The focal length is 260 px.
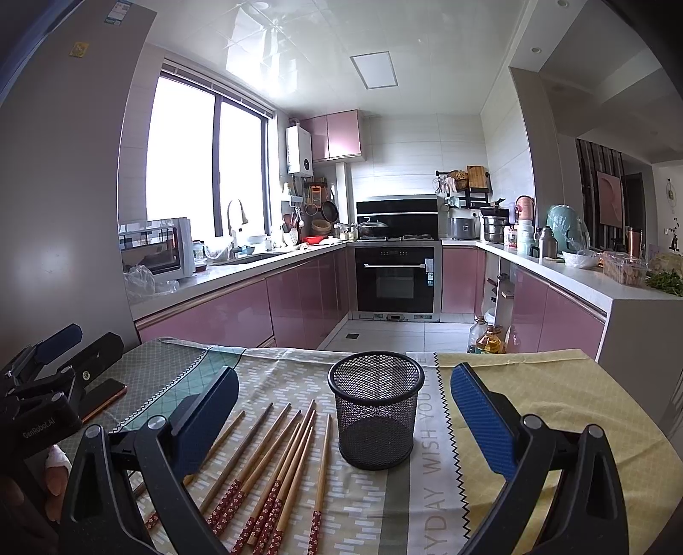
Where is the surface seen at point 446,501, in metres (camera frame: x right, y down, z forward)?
(0.091, 0.181, 0.165)

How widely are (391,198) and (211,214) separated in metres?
1.810

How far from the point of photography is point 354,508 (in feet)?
0.570

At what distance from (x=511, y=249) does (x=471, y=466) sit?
61.51 inches

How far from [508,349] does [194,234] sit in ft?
6.844

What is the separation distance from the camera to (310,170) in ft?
8.439

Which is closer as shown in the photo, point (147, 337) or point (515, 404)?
point (515, 404)

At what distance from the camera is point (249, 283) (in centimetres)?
109.9

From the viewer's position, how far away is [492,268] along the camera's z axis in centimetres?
172.8

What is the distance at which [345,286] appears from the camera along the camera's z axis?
2530 millimetres

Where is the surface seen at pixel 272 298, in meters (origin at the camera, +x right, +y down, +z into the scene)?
(-0.353, 0.013, 1.292)

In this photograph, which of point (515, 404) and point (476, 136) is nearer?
point (515, 404)

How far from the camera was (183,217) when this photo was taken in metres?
0.851

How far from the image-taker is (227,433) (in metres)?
0.265

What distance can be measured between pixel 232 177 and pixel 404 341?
1.956 metres

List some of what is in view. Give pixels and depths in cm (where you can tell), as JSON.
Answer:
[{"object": "tabletop", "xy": [555, 401], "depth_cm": 24.7}, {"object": "chopsticks", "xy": [282, 468], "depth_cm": 21.8}, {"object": "mesh cup", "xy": [376, 410]}]

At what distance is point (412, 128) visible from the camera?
7.991ft
